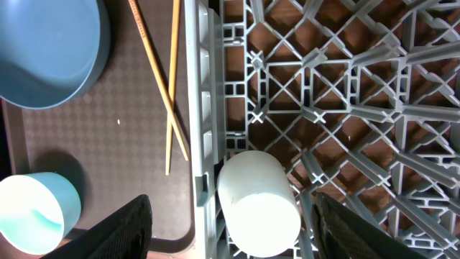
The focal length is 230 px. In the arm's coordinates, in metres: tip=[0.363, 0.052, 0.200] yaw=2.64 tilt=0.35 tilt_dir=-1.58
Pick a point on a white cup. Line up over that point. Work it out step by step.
White cup: at (256, 197)
Where the gripper would land: (256, 137)
Gap right in the picture ≈ 0.007 m
Gap up in the picture ≈ -0.028 m
Picture right, in the arm's axes = (cos(yaw), sin(yaw)) = (cos(2.64), sin(2.64)) = (-0.877, 0.481)
Picture up, in the arm's axes = (-sin(yaw), cos(yaw)) = (-0.481, -0.877)
Move = gap right × picture right + gap up × picture up = 0.007 × (-0.877, 0.481) + (-0.028) × (-0.481, -0.877) = (0.007, 0.028) m
New position = tip + move = (0.363, 0.052) + (0.007, 0.028) = (0.370, 0.080) m
Length of the move = √(0.007² + 0.028²) = 0.029 m
Lined up before the move (within 0.02 m)? 0.029 ≥ 0.02, so no
